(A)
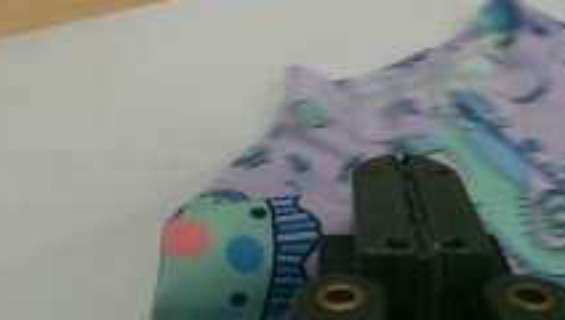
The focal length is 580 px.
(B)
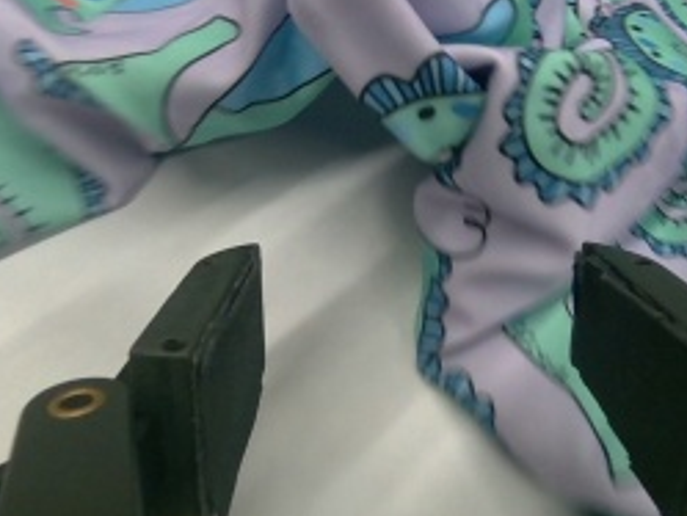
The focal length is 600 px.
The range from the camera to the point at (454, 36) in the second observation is 136mm.
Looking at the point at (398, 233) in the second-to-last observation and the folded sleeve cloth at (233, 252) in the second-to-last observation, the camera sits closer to the point at (398, 233) in the second-to-last observation.
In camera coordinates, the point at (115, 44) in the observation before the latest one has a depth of 290mm.
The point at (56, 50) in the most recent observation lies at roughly 137mm from the camera.
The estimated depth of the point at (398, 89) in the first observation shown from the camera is 270mm.
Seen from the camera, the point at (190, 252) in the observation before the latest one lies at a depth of 121mm.
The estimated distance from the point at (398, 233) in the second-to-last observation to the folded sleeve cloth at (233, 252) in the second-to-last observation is 45mm.
